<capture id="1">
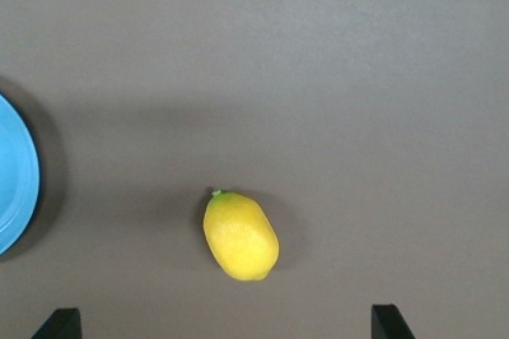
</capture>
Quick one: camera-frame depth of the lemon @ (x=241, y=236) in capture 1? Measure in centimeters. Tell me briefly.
Maybe 43.6 centimeters.
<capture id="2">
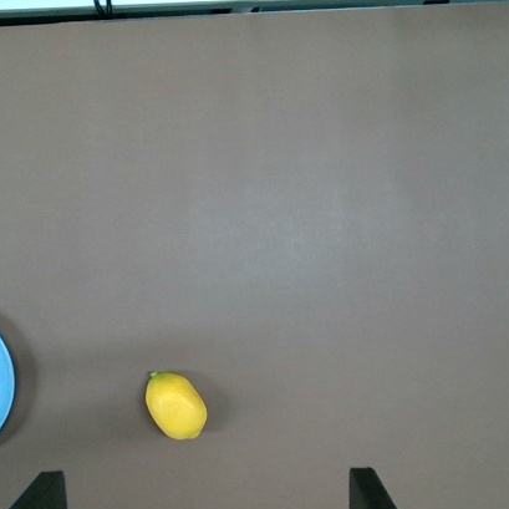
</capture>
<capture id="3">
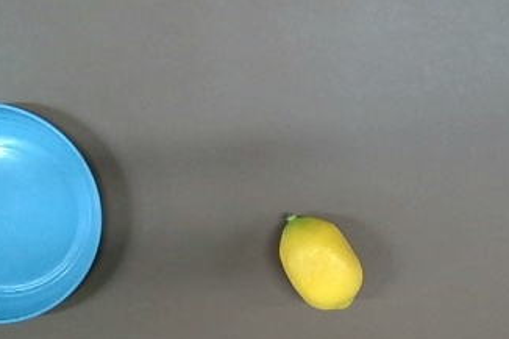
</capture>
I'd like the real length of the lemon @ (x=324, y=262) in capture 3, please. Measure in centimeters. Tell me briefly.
Probably 9.5 centimeters.
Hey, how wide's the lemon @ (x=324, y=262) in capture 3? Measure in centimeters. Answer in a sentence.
I'd put it at 6.1 centimeters.
